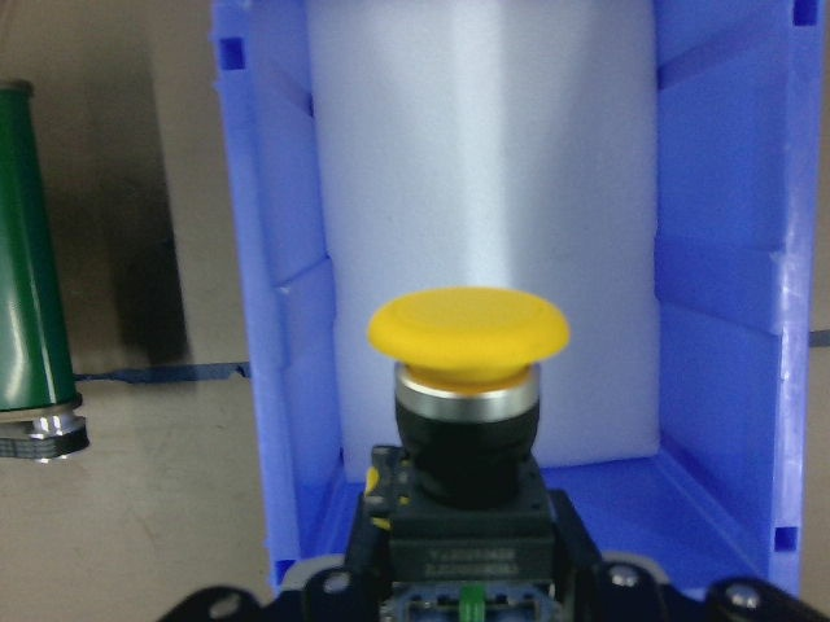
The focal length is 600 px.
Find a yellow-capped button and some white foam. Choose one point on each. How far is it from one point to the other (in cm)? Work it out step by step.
Yellow-capped button: pixel (459, 336), depth: about 11.8 cm
White foam: pixel (488, 126), depth: about 30.8 cm
Offset across the image: about 10.3 cm
Depth offset = 30.8 - 11.8 = 19.0 cm
Distance = sqrt(offset across the image^2 + depth offset^2) = sqrt(10.3^2 + 19.0^2) = 21.6 cm
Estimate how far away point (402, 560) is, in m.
0.122
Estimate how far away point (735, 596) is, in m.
0.102
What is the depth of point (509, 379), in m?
0.121
